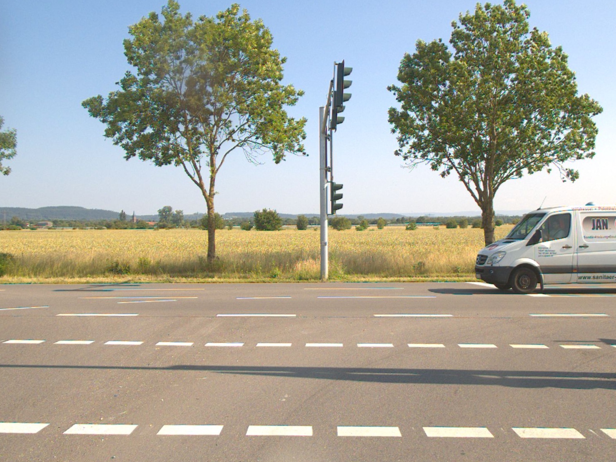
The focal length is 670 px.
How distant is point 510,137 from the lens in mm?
33279

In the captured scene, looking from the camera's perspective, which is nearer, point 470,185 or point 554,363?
point 554,363

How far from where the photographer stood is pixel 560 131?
1294 inches

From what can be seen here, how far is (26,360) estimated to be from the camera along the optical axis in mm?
7953

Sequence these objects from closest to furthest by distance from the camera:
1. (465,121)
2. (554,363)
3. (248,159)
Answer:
(554,363)
(465,121)
(248,159)

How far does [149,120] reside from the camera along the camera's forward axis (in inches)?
1362

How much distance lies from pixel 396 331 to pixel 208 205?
2379 cm

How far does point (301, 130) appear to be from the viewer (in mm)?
35820

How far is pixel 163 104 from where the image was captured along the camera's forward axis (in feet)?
110

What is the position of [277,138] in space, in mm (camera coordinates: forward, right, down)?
(31754, -1428, -4156)

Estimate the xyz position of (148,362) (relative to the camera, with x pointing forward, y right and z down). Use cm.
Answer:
(792, -187, 147)

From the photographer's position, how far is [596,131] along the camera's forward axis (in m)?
33.2

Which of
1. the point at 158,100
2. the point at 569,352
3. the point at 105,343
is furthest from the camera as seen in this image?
the point at 158,100

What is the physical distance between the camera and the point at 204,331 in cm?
1052

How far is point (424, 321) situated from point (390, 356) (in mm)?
3575

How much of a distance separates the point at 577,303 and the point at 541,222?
345 centimetres

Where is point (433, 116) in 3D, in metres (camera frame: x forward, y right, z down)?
(33.01, 6.18, -5.37)

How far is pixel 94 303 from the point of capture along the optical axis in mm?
15590

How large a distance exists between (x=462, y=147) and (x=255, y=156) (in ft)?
33.0

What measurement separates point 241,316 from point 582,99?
25.5 m

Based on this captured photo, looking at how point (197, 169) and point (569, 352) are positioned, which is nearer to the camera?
point (569, 352)

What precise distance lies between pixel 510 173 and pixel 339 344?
26301mm

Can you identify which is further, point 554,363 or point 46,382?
point 554,363
